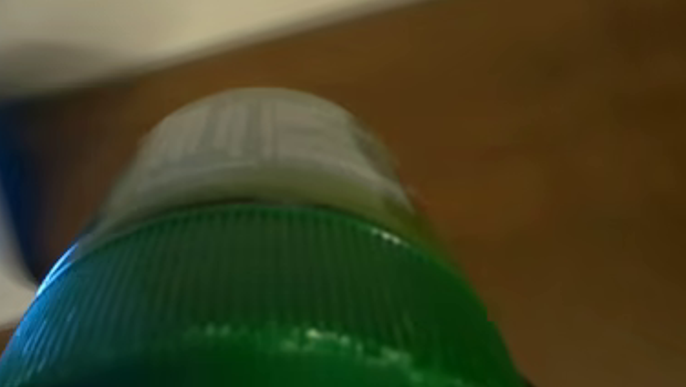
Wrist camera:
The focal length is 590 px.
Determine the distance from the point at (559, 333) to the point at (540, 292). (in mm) It comes to 21 mm.
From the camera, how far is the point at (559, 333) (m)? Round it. About 0.31 m.
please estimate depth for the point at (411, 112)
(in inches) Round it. The point at (411, 112) sits about 14 in away.
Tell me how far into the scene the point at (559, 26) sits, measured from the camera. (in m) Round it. The camera is 0.36 m from the point at (559, 26).
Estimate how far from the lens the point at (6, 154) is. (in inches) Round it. It's about 14 in away.
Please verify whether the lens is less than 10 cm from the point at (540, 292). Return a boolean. false
